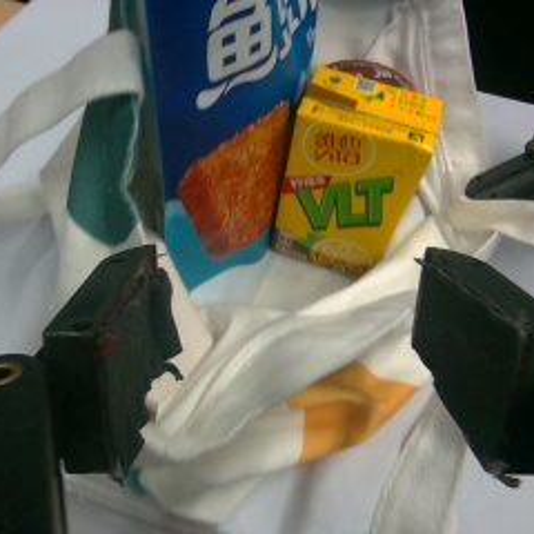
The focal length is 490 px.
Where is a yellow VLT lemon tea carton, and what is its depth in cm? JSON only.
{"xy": [357, 167], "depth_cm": 22.9}
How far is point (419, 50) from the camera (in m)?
0.303
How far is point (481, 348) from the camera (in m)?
0.081
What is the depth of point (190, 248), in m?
0.242
